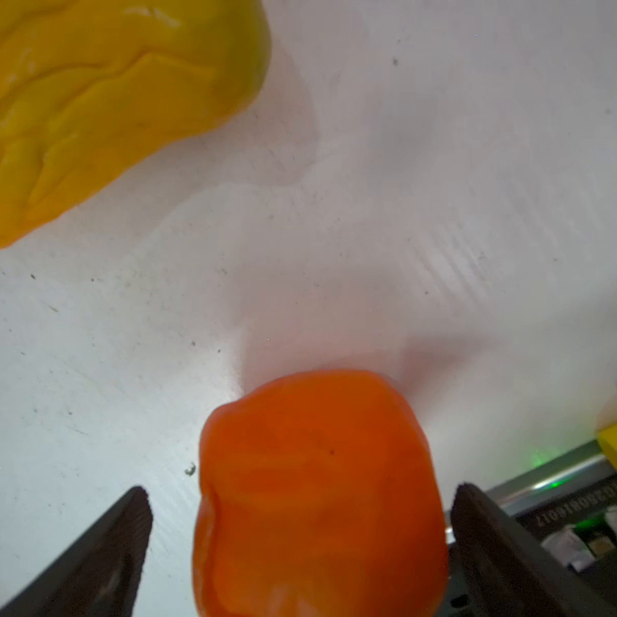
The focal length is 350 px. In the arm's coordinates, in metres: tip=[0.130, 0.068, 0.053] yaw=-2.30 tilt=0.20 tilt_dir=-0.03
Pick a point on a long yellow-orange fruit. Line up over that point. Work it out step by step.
Long yellow-orange fruit: pixel (36, 118)
Spot straight below the gripper: (293, 503)
Offset right in the picture ~ -0.059 m
Offset up in the picture ~ 0.090 m
Picture right, in the arm's axes = (cos(yaw), sin(yaw)) = (cos(-2.30), sin(-2.30)) = (-0.666, -0.746)
Picture up, in the arm's axes = (-sin(yaw), cos(yaw)) = (0.746, -0.666)
Move = offset right * picture right + offset up * picture up = -0.059 * (-0.666, -0.746) + 0.090 * (0.746, -0.666) = (0.106, -0.016) m
New position = tip + move = (0.130, 0.068) + (0.106, -0.016) = (0.236, 0.052) m
Distance to move = sqrt(0.106**2 + (-0.016)**2) = 0.107 m
Lined up already (within 0.02 m)? 0.107 >= 0.02, so no
